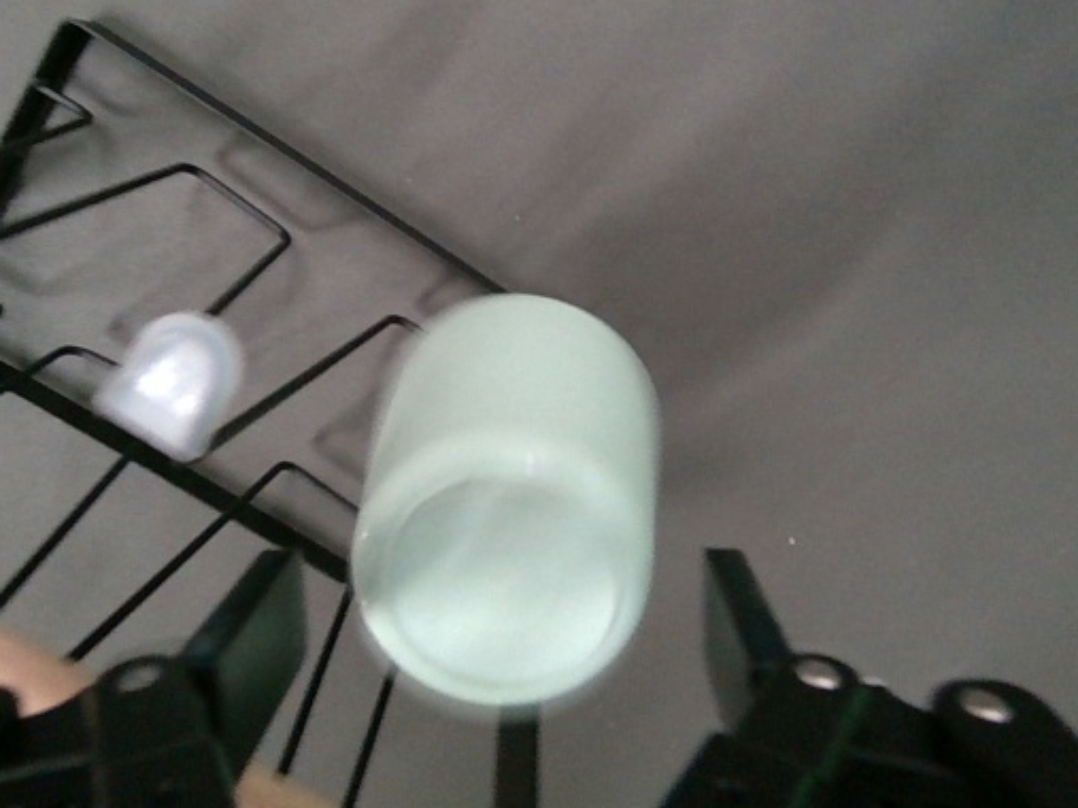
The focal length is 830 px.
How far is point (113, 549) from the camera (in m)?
0.32
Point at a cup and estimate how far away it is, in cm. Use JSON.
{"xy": [507, 509], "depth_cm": 15.0}
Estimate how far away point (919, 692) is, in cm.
35.1
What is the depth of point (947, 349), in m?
0.31
